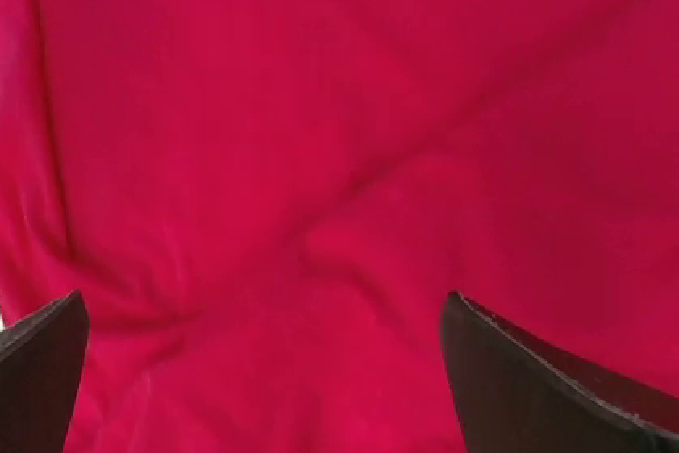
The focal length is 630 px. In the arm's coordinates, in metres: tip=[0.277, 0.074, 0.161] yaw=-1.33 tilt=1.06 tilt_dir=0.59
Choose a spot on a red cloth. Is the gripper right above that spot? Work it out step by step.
Red cloth: at (310, 86)
Where the gripper would land: (431, 297)
Error right in the image ≈ -0.060 m
Error up in the image ≈ 0.103 m
Image right, in the arm's axes = (cos(yaw), sin(yaw)) = (cos(-1.33), sin(-1.33)) = (0.238, -0.971)
Image up, in the arm's axes = (-sin(yaw), cos(yaw)) = (0.971, 0.238)
Move = error right × image right + error up × image up = -0.060 × (0.238, -0.971) + 0.103 × (0.971, 0.238) = (0.086, 0.083) m
Goal = tip + move = (0.277, 0.074) + (0.086, 0.083) = (0.363, 0.157) m
Length of the move = √(0.086² + 0.083²) = 0.120 m
Lined up (within 0.02 m)? 0.120 ≥ 0.02, so no
